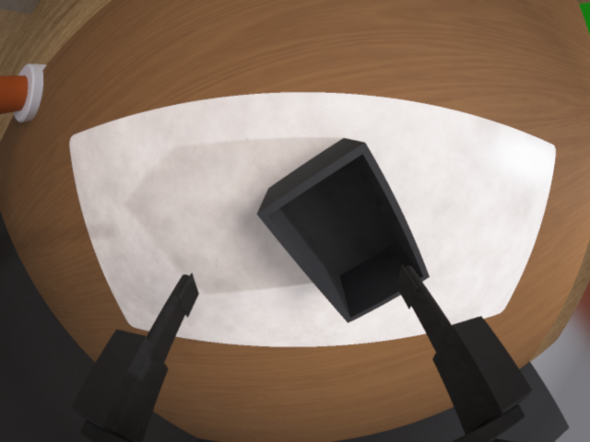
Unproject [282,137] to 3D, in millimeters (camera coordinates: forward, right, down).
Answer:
(188, -11, -71)

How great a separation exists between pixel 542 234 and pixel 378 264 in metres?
0.330

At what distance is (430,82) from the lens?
0.536ft

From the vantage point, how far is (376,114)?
178 mm

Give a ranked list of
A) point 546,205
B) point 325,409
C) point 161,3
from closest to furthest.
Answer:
point 161,3 < point 546,205 < point 325,409

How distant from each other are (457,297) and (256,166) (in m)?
0.317

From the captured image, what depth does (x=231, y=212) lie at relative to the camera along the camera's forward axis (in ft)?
0.703

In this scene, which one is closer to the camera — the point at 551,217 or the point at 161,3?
the point at 161,3

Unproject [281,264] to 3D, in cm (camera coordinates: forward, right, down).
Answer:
(23.7, -1.4, 4.5)

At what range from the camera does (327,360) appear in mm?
307

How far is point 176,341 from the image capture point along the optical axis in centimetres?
29.8

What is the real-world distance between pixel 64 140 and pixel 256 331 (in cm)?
36.3

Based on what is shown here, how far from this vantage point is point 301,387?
1.127 feet

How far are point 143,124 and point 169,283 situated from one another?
0.609 feet

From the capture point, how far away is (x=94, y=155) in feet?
0.615

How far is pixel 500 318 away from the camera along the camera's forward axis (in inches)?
11.59

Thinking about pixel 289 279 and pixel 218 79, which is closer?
pixel 218 79

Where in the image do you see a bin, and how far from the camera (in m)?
(344, 227), 0.217 m
